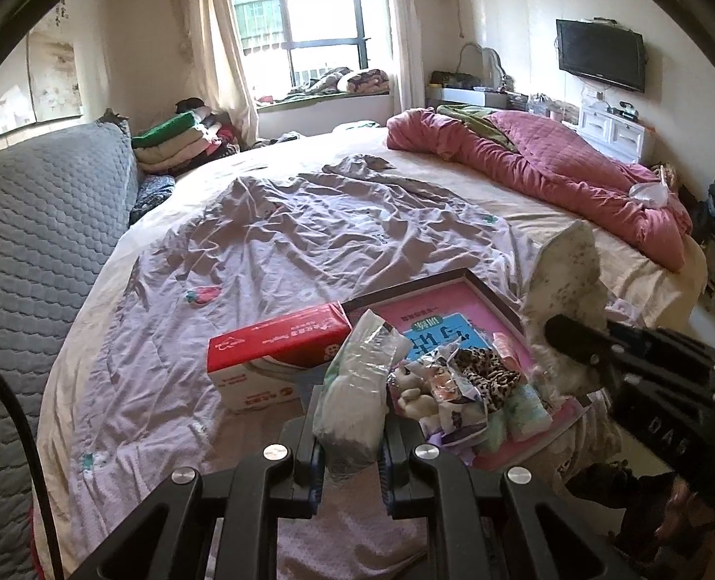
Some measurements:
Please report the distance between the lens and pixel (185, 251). 66 cm
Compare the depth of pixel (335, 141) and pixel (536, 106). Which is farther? pixel (536, 106)
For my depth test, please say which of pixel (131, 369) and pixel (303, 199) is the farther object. pixel (303, 199)
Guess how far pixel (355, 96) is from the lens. 268 cm
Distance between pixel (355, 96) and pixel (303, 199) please 253 cm
